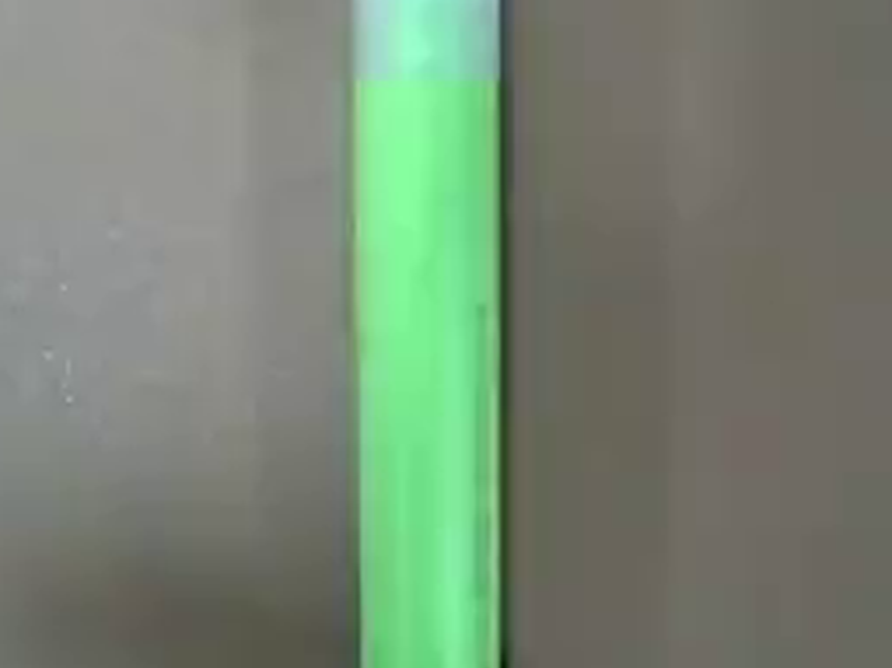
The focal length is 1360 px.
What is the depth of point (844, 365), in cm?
15.6
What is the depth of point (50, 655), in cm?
15.7
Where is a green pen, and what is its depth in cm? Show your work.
Position in the image: (425, 340)
Endpoints: (351, 340), (501, 340)
Size in pixels = 501 - 351 = 150 px
Actual size: about 1.6 cm
Depth = focal length * actual size / size in pixels = 1360 * 1.6 / 150 = 14.5 cm
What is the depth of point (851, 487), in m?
0.158
